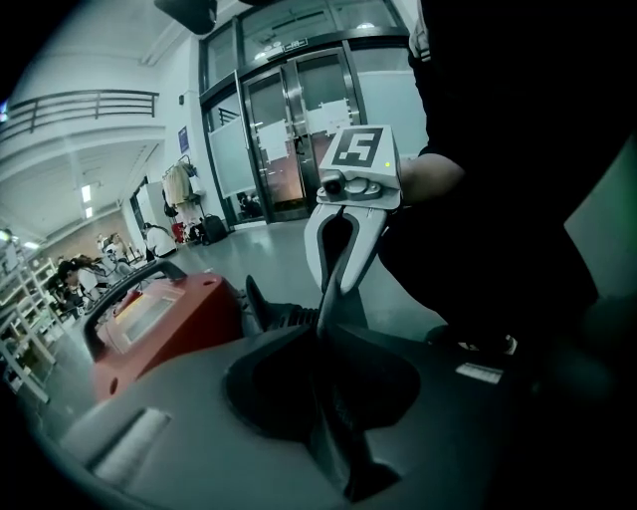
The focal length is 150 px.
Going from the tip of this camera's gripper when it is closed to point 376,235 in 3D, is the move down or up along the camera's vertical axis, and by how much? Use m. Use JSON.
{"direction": "up", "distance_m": 0.071}

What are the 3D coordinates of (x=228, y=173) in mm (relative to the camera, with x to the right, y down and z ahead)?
(-1501, -1316, 2140)

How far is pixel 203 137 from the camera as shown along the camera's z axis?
179.7cm

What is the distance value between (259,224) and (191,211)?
1306 mm

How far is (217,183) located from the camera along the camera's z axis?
2.210m

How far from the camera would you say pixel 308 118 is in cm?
152.0

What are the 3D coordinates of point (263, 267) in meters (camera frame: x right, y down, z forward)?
(-0.430, 0.121, 1.140)

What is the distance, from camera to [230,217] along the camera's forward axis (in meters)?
2.509

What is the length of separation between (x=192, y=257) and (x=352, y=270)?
225.0 centimetres

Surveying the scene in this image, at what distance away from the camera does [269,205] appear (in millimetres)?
2232

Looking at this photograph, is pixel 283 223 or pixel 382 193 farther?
pixel 283 223

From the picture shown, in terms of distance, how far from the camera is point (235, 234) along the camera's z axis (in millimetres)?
2192

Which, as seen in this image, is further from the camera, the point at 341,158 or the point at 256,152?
the point at 256,152

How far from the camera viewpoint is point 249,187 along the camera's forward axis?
219.1 cm

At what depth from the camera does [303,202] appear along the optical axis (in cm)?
209.0

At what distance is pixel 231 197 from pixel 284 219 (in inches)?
44.73

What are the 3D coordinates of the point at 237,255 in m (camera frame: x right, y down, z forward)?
(-0.830, 0.035, 1.441)

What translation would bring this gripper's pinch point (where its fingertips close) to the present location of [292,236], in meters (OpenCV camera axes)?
(-0.292, -0.225, 1.520)

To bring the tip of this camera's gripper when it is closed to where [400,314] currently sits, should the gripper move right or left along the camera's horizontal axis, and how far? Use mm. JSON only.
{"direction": "right", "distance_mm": 332}

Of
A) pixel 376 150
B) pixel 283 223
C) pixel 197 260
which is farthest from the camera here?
pixel 283 223

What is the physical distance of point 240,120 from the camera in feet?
5.538

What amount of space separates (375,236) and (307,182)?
79.76 inches

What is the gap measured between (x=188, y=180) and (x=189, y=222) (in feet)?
2.646

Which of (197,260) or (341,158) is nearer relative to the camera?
(341,158)

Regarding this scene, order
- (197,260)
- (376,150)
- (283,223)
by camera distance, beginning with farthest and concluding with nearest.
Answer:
(283,223) > (197,260) > (376,150)

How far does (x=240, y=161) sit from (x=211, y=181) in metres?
0.632

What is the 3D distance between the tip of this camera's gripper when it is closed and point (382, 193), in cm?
14.9
